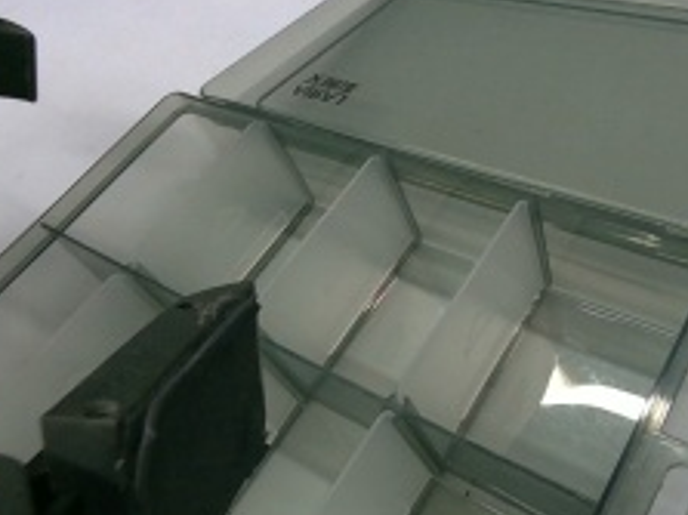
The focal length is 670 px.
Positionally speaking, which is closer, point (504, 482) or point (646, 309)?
point (504, 482)

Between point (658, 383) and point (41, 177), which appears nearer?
point (658, 383)

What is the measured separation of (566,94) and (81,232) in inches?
6.97

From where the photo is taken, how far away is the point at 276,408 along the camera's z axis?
195 mm

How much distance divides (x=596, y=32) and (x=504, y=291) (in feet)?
0.472

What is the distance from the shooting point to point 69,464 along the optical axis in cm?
6.7

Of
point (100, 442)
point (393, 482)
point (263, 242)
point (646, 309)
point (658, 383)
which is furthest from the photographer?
point (263, 242)

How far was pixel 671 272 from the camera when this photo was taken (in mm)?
149

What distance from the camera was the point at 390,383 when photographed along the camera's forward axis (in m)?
0.197

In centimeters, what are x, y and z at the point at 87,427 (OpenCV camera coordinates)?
(-2.3, 1.5, 6.5)

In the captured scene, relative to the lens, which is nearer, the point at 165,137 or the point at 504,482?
the point at 504,482

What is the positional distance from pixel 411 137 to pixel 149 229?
103mm

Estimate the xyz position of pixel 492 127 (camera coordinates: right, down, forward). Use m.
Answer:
(0.056, -0.049, 0.247)

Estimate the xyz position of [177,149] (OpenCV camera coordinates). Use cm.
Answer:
(-5.9, -3.9, 25.7)

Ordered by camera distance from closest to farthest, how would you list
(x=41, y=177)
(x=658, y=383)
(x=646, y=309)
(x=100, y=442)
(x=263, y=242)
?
(x=100, y=442) < (x=658, y=383) < (x=646, y=309) < (x=263, y=242) < (x=41, y=177)

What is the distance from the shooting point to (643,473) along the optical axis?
0.399 ft

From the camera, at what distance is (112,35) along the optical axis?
0.391 metres

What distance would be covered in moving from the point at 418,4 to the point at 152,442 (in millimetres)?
282

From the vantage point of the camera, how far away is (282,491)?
0.188 m

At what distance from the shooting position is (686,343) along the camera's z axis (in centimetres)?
13.1

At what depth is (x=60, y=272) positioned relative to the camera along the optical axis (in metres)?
0.238

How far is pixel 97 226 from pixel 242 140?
0.204 feet

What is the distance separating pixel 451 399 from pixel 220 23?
10.39 inches
